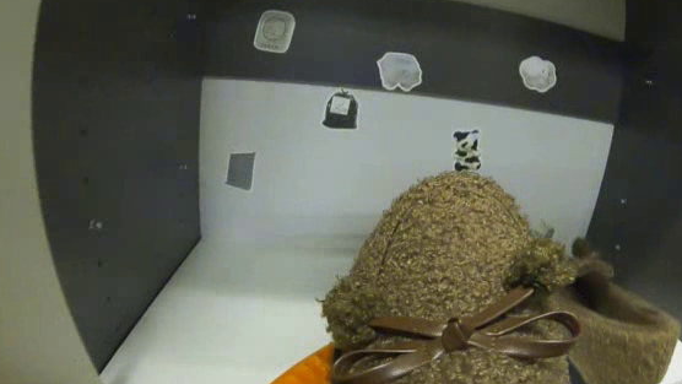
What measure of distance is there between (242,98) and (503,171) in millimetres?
298

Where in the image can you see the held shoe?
[454, 304]

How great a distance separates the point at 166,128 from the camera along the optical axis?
0.306 metres

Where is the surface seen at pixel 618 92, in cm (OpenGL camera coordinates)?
(34.2, 13.5, -38.0)

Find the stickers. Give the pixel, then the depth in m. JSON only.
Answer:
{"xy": [399, 71], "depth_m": 0.376}

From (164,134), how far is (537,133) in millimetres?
386

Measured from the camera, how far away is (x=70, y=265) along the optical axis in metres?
0.181

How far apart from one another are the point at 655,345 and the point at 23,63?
35.3cm

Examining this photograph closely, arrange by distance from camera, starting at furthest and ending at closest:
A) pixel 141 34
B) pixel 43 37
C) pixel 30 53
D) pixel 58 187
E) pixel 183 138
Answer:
pixel 183 138 → pixel 141 34 → pixel 58 187 → pixel 43 37 → pixel 30 53

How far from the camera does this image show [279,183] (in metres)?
0.412

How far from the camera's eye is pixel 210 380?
0.214 meters

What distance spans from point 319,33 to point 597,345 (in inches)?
15.06

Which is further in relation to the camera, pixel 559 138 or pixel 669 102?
pixel 559 138

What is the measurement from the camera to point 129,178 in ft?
0.829

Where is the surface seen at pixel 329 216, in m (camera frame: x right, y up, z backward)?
(-0.013, -0.031, -0.428)

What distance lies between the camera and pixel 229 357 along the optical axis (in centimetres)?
24.3

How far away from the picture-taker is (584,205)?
1.413 ft

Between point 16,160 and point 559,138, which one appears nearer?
point 16,160

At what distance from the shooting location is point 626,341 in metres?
0.176
